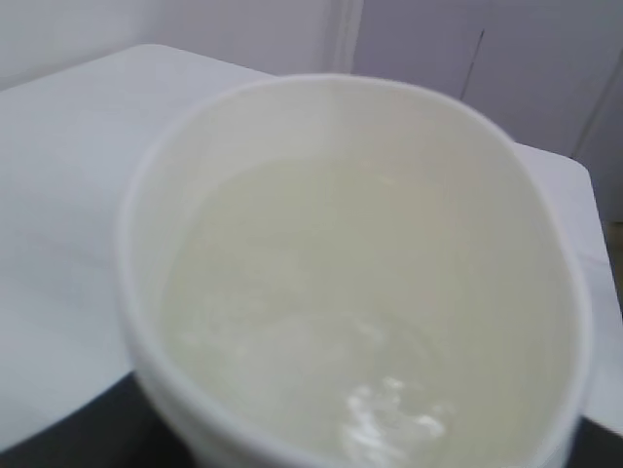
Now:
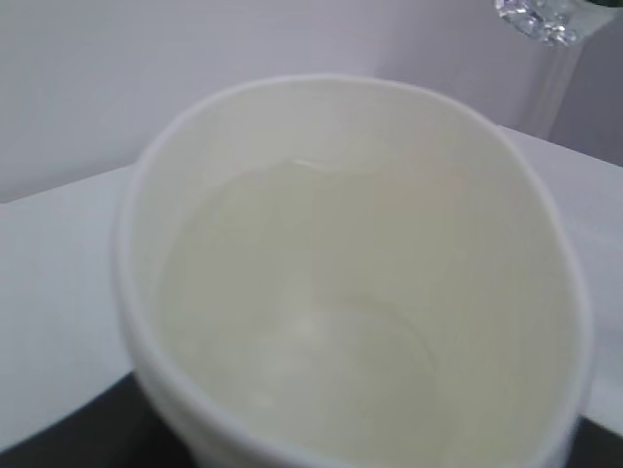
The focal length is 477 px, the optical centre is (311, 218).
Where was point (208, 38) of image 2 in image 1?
out of view
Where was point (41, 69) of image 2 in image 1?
out of view
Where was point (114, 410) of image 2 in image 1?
on the gripper
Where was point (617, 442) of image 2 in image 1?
on the gripper
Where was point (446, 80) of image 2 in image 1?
[232, 32]
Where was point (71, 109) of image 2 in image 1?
out of view
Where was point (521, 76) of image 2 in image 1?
[312, 25]
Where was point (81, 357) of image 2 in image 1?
out of view
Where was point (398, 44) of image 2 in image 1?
out of view
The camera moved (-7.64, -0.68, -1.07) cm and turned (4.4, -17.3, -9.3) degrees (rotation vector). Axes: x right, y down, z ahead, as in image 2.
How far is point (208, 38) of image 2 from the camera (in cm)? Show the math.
Same point in image 1: out of view, so can't triangulate
Depth by eye ~ 48.0 cm
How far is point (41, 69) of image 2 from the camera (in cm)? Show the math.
Same point in image 1: out of view, so can't triangulate
Depth by eye ~ 37.7 cm
